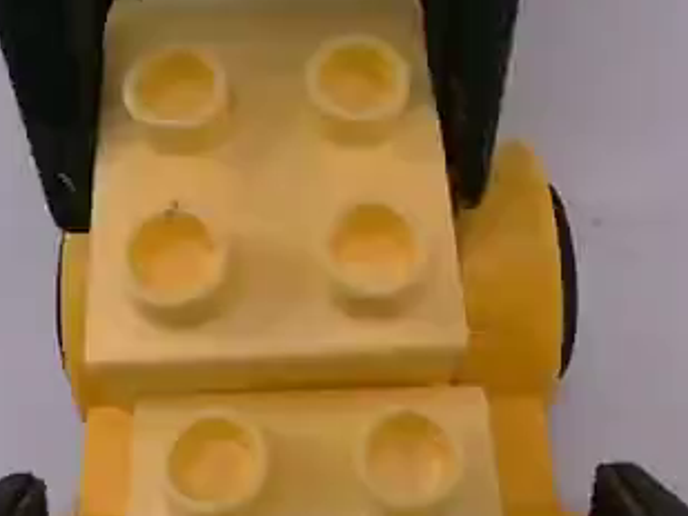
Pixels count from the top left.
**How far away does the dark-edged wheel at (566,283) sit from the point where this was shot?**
approximately 104 millimeters

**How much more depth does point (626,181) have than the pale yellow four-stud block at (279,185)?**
approximately 60 millimeters

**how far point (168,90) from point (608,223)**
approximately 79 millimeters

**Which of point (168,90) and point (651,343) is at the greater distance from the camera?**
point (651,343)

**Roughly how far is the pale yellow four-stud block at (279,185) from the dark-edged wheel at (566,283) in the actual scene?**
approximately 41 millimeters

